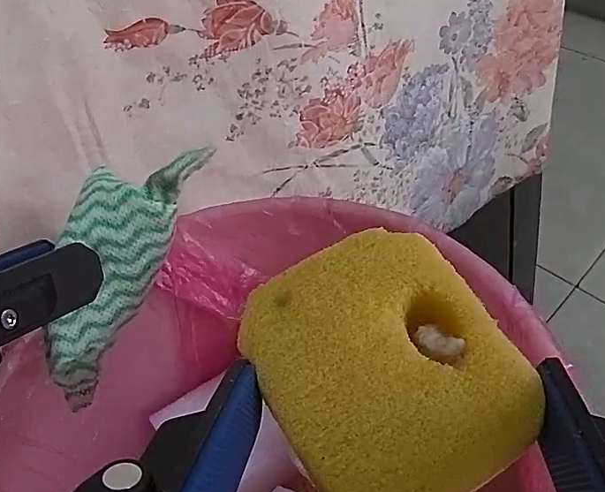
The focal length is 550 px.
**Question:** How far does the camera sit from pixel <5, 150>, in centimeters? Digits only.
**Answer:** 24.6

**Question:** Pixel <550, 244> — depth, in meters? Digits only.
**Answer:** 1.003

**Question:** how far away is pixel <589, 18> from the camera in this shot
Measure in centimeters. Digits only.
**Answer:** 153.2

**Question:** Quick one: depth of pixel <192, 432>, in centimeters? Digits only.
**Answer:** 9.3

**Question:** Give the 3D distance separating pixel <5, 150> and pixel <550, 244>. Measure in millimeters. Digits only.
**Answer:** 995

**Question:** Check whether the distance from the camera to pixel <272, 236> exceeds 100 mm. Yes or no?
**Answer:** Yes.

